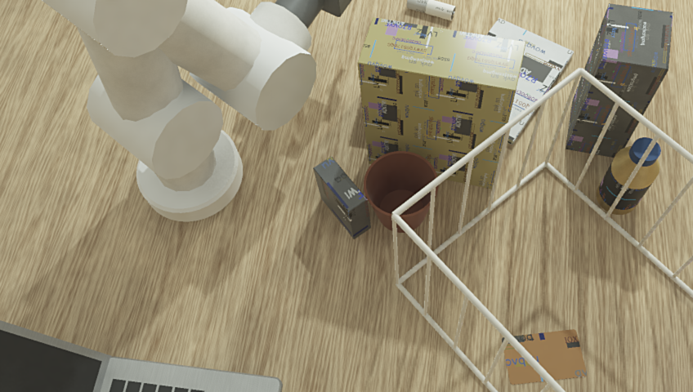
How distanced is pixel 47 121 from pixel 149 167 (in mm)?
325

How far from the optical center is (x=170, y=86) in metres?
0.703

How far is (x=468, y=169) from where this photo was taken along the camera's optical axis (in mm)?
683

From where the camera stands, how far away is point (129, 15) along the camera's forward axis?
57.9 centimetres

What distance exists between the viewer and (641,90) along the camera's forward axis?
2.419 feet

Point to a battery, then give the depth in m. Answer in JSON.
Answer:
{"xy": [432, 8], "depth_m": 0.979}

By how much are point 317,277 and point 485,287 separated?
0.667ft

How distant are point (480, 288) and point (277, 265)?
0.823 feet

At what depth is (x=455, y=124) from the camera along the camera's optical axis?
751 mm

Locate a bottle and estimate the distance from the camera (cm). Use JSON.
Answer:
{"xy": [623, 174], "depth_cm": 76.1}

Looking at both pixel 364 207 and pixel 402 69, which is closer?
pixel 402 69

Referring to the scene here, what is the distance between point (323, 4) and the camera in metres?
0.829

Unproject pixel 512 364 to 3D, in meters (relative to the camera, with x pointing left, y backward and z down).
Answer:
(-0.188, -0.761, 0.191)

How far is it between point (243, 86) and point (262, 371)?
12.94 inches

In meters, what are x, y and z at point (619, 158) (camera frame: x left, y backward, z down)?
(-0.312, -0.766, -0.043)

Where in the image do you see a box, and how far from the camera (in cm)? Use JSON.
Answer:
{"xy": [437, 95], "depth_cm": 71.1}

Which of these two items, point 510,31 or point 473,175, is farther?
point 510,31

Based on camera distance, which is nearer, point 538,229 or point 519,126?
point 538,229

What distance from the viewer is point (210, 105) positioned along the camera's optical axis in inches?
29.38

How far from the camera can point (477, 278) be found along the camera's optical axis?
81.0 cm
